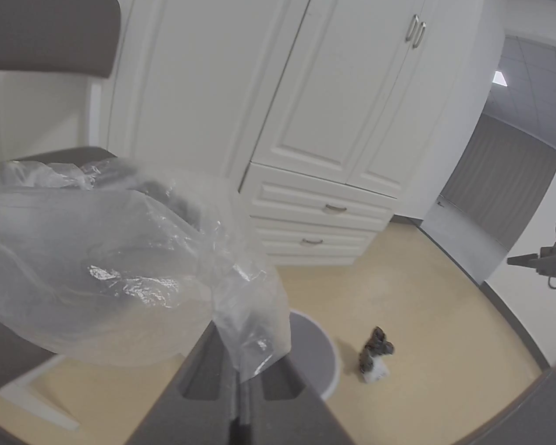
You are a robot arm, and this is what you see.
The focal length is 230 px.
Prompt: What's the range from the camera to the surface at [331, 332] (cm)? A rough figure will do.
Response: Around 83 cm.

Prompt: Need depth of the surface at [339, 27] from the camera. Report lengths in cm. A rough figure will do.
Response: Around 49 cm.

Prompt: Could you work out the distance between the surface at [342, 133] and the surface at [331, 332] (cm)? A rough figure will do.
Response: Around 71 cm.

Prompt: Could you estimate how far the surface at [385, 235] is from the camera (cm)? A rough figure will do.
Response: Around 185 cm.

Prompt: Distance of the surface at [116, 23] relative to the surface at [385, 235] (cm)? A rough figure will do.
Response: Around 205 cm.

